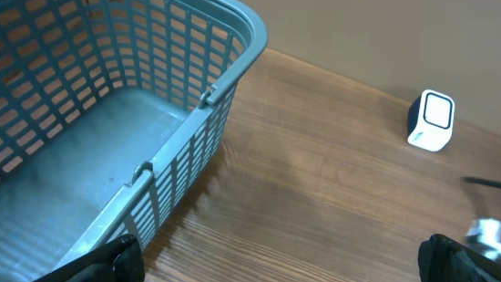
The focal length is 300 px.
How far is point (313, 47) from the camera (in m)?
0.77
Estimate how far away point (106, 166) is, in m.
0.51
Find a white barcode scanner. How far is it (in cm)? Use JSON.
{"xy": [432, 111], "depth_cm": 70.1}
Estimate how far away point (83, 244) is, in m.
0.20
